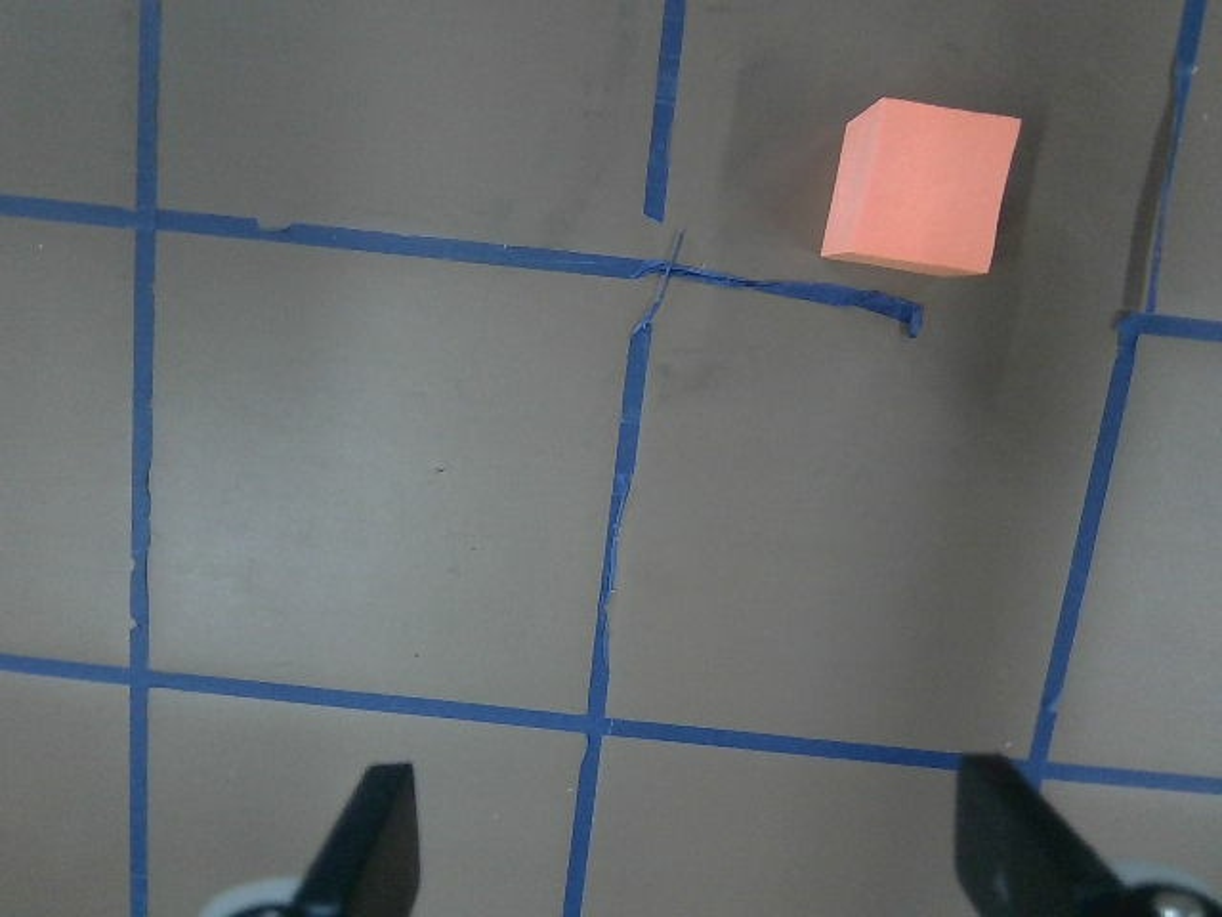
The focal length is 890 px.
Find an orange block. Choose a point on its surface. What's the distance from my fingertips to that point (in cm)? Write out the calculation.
Where the fingertips would meet: pixel (680, 780), depth ≈ 16.0 cm
Orange block: pixel (923, 172), depth ≈ 36.3 cm
Ahead = object depth − fingertip depth = 36.3 − 16.0 = 20.3 cm
Right of the fingertips ≈ 11.5 cm
Down from the fingertips ≈ -17.6 cm
Total distance = √(ahead² + right² + down²) = √(20.3² + 11.5² + (-17.6)²) = 29.2 cm
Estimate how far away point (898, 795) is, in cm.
47.9
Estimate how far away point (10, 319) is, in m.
0.437
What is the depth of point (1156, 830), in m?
0.480
